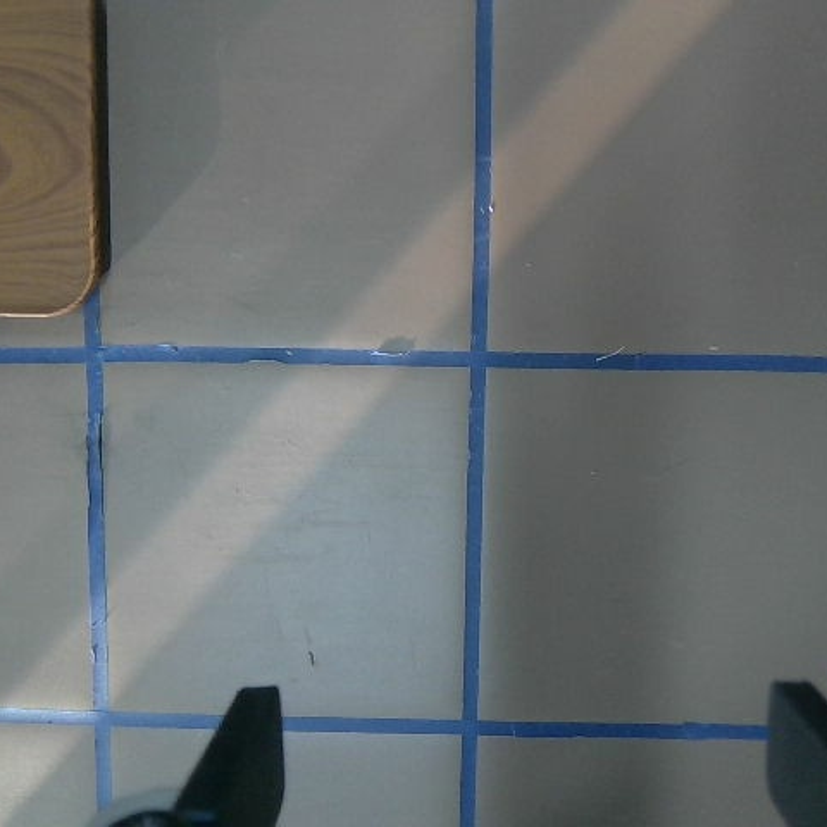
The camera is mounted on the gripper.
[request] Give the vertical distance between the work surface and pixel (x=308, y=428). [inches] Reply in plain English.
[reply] It's 0.0 inches up.
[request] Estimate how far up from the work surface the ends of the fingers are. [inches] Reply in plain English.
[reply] The tips are 13.5 inches up.
